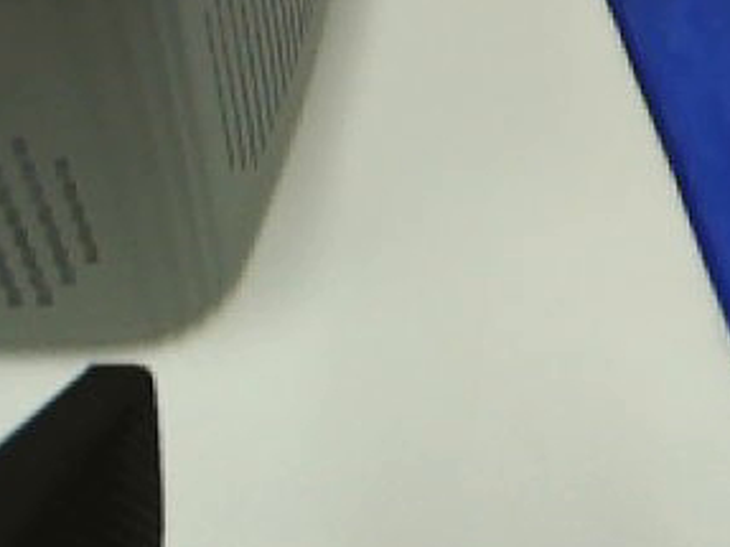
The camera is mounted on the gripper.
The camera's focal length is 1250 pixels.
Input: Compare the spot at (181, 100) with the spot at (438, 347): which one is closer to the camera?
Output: Going with the spot at (181, 100).
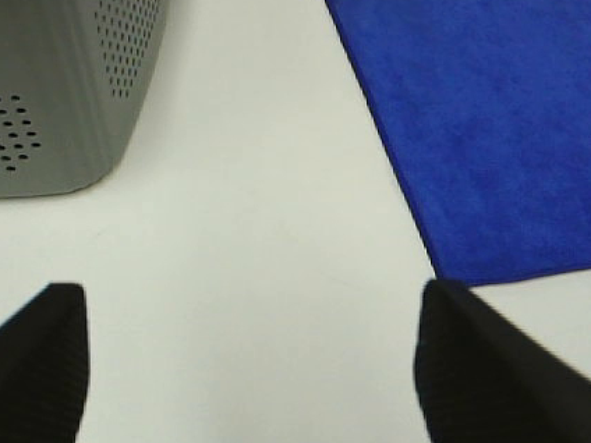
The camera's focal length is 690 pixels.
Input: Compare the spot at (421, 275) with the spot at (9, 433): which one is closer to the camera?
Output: Going with the spot at (9, 433).
